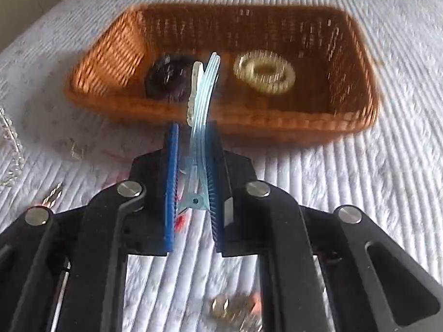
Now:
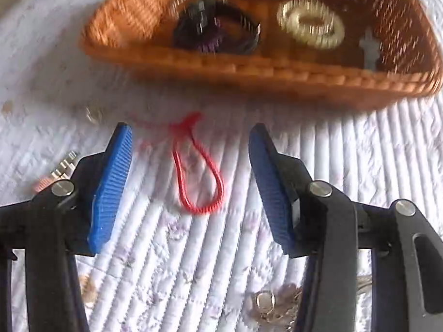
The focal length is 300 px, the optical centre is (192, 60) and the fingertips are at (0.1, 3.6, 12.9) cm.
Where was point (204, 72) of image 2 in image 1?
[168, 118]
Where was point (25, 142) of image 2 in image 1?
[17, 173]
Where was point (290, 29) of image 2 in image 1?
[244, 78]
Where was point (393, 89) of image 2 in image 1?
[326, 128]
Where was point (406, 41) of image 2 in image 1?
[350, 83]
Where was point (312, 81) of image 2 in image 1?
[255, 123]
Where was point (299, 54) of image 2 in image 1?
[253, 100]
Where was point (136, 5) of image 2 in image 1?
[113, 56]
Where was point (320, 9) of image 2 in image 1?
[273, 59]
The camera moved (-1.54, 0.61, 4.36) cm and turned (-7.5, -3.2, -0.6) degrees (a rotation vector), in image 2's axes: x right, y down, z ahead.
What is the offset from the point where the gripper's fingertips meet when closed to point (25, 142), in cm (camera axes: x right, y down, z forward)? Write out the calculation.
Same point in image 1: (17, 173)
Lens distortion: too large to triangulate
Depth ~ 23.9 cm
Right of the camera ~ -15.5 cm
Down from the camera ~ 7.6 cm
From the fingertips = (right, down, depth) - fingertips = (-15.5, 7.6, 23.9) - (0.1, 3.6, 12.9) = (-15.6, 4.0, 11.0) cm
Would the fingertips close on that exact spot? no
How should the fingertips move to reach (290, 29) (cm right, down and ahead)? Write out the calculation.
Same point in image 1: (244, 78)
Lens distortion: too large to triangulate
Depth ~ 24.7 cm
Right of the camera ~ 8.4 cm
Down from the camera ~ -2.6 cm
From the fingertips = (right, down, depth) - fingertips = (8.4, -2.6, 24.7) - (0.1, 3.6, 12.9) = (8.3, -6.2, 11.8) cm
Would the fingertips close on that exact spot? no
